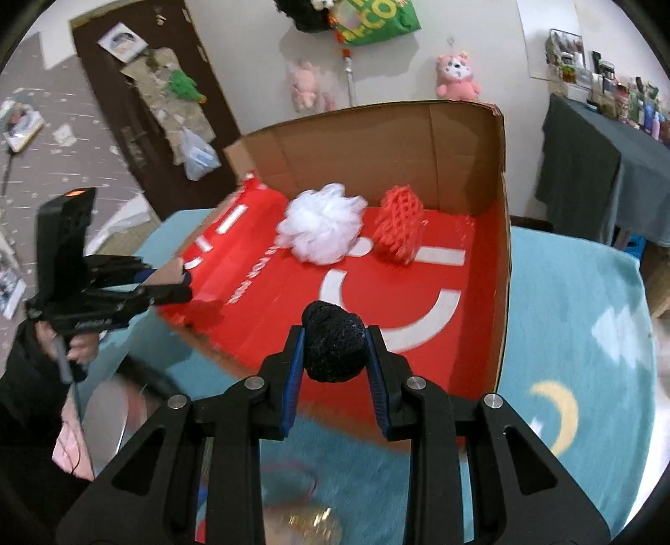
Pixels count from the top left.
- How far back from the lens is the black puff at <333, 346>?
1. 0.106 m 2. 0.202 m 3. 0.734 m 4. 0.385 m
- 1
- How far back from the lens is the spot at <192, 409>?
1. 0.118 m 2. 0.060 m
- 2
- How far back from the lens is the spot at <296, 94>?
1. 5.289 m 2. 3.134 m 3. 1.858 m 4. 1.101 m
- 4
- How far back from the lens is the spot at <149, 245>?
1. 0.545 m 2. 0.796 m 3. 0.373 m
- 1
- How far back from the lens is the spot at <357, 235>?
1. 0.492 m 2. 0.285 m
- 2
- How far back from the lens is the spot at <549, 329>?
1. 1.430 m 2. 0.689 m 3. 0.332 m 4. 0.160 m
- 4
